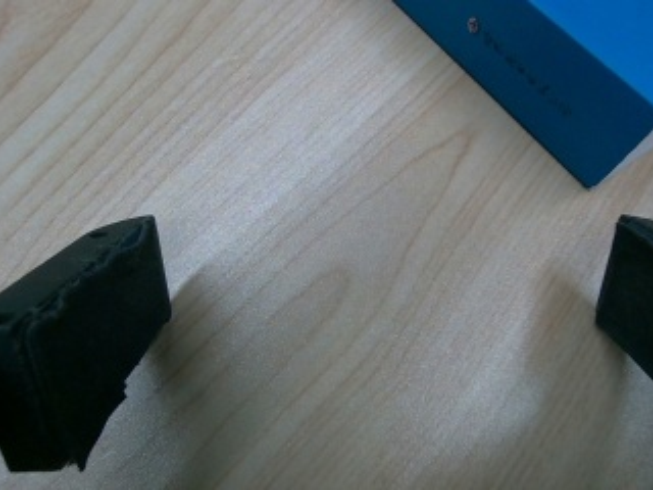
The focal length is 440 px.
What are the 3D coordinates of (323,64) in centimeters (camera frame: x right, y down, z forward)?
(-0.1, -5.0, 12.3)

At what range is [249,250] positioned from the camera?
104 millimetres

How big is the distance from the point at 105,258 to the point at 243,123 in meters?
0.06

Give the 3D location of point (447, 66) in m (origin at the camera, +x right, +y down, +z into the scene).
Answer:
(0.034, -0.050, 0.121)

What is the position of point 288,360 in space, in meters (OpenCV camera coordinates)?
(-0.008, 0.024, 0.094)

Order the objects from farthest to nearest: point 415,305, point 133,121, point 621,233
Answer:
point 133,121, point 415,305, point 621,233

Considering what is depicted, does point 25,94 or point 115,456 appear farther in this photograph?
point 25,94

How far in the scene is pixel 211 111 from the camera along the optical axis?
11.8cm

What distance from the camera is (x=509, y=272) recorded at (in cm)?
9.9

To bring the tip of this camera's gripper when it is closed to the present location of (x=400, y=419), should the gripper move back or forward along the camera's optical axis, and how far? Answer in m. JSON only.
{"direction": "back", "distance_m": 0.023}

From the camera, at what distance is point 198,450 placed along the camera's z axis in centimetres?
8.8

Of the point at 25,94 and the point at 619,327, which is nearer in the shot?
the point at 619,327

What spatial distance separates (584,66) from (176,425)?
11.0cm

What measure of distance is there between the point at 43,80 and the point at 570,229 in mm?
143

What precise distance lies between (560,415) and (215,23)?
134mm

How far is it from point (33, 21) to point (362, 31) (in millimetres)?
96

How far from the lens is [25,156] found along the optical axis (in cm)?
11.6

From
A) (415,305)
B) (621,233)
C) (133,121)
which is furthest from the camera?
(133,121)

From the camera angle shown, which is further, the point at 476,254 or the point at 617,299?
the point at 476,254

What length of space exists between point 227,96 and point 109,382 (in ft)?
0.26

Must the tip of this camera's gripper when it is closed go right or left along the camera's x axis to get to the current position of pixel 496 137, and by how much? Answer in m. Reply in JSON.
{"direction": "right", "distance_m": 0.028}

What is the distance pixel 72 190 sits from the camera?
11.1cm

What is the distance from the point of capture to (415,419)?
3.47 inches

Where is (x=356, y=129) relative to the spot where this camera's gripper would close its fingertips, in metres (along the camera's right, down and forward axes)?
(-0.008, -0.032, 0.004)

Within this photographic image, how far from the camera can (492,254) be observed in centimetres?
10.0

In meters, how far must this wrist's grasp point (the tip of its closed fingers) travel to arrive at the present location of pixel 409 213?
0.01

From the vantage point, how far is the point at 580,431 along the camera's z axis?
8.5 centimetres
